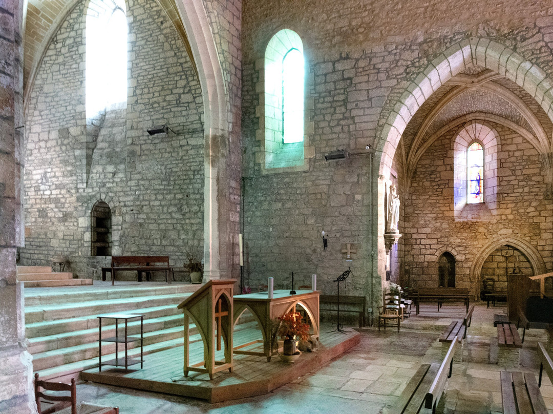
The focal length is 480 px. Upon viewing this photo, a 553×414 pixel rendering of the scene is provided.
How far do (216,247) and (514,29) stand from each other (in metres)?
6.49

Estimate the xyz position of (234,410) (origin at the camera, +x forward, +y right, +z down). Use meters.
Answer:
(4.07, -0.36, 1.73)

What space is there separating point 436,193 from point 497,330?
7.79 meters

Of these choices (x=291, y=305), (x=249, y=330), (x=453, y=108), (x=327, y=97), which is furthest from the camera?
(x=453, y=108)

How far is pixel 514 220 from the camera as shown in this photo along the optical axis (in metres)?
13.7

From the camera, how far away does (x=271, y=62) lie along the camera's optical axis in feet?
33.6

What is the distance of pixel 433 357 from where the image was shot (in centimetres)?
619

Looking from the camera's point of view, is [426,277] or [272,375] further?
[426,277]

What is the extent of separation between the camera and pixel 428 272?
47.9 ft

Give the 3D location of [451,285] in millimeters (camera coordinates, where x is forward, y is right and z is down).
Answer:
(14484, 5335, 2391)

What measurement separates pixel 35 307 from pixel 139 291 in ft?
6.92

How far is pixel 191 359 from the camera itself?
17.5 feet

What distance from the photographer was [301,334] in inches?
213

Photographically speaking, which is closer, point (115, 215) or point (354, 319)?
point (354, 319)

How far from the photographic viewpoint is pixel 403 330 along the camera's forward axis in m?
8.45

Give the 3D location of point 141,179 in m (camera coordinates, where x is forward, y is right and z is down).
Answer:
(10.90, -3.09, -0.63)

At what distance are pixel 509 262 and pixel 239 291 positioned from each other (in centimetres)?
880

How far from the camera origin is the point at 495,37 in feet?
26.7

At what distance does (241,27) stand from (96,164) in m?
4.77

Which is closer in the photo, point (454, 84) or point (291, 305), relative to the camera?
point (291, 305)

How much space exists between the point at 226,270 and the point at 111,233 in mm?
4003

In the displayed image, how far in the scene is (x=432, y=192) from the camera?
1494cm

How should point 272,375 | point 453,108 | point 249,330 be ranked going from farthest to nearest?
point 453,108 > point 249,330 > point 272,375
